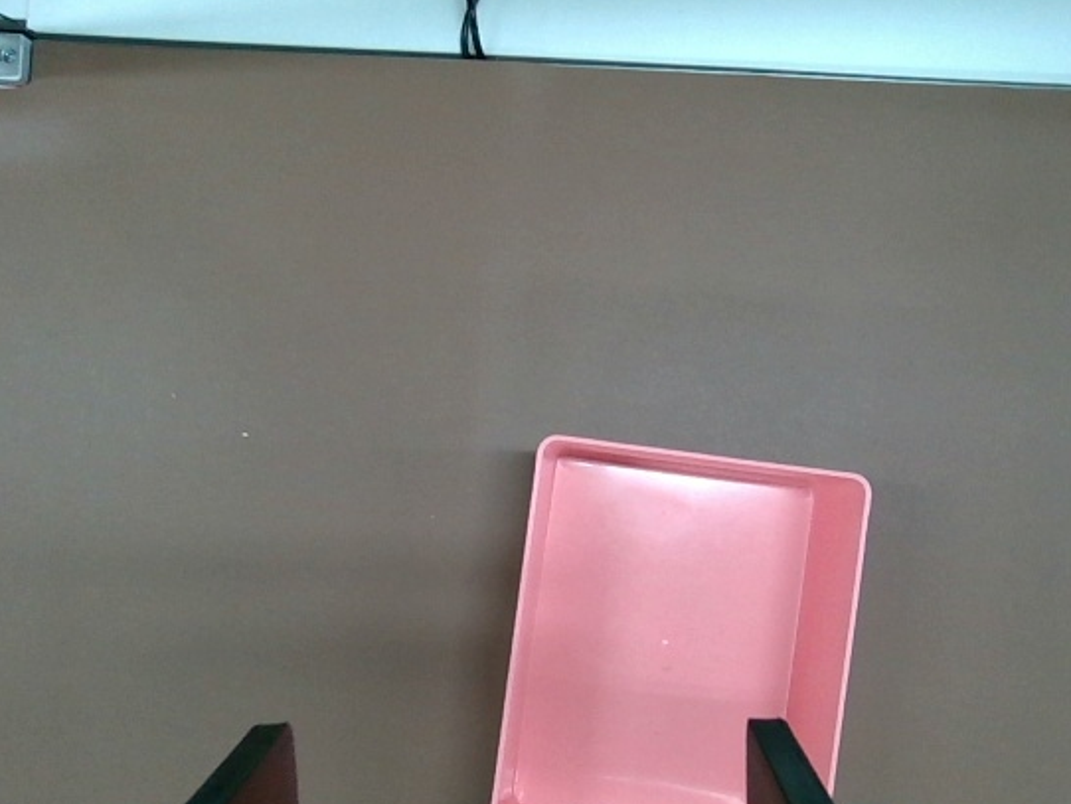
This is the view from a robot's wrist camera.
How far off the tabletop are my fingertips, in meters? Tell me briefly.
I'd estimate 0.477 meters.
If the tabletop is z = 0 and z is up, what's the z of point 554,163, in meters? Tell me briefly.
Its height is 0.000 meters.
